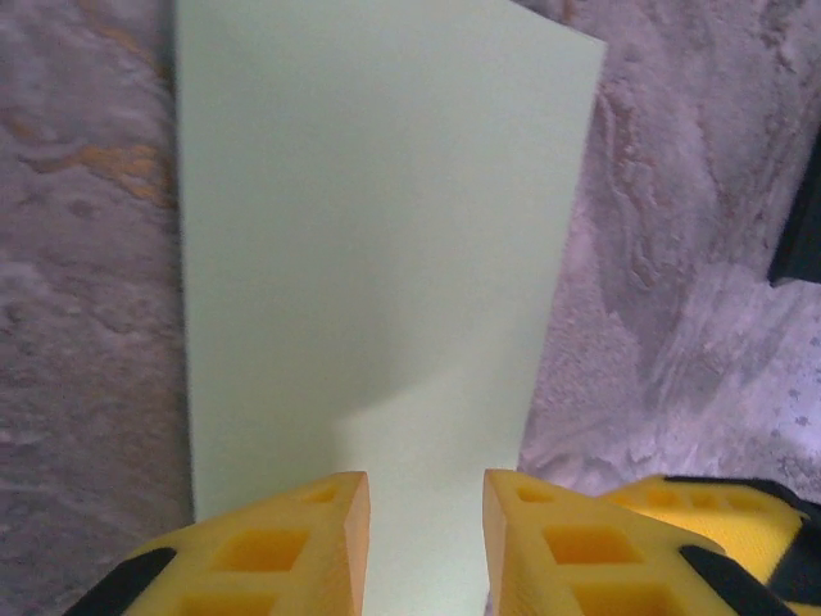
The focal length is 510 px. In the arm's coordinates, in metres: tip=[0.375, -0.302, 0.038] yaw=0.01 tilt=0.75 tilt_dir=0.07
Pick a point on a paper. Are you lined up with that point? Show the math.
Paper: at (380, 150)
Going straight down, the gripper lands at: (358, 445)
Offset right in the image ≈ 0.007 m
Offset up in the image ≈ 0.060 m
Image right, in the arm's axes = (cos(yaw), sin(yaw)) = (cos(0.01), sin(0.01)) = (1.000, 0.010)
Image up, in the arm's axes = (-sin(yaw), cos(yaw)) = (-0.010, 1.000)
Move = offset right × image right + offset up × image up = 0.007 × (1.000, 0.010) + 0.060 × (-0.010, 1.000) = (0.006, 0.060) m
Goal = tip + move = (0.375, -0.302) + (0.006, 0.060) = (0.381, -0.242) m
Distance to move = √(0.006² + 0.060²) = 0.060 m
Lined up (within 0.02 m)? 0.060 ≥ 0.02, so no
